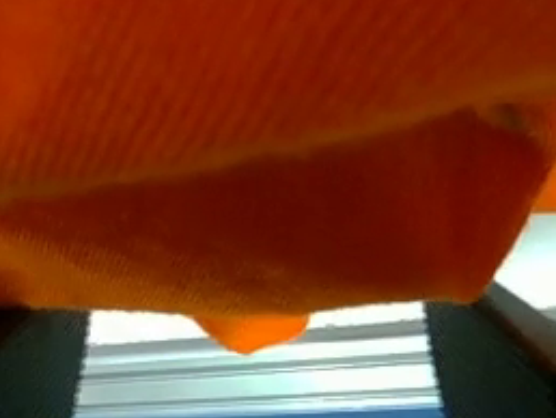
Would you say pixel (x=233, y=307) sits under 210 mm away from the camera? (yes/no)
yes
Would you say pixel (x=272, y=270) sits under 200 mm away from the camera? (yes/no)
yes
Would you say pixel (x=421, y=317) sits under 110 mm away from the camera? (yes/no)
no
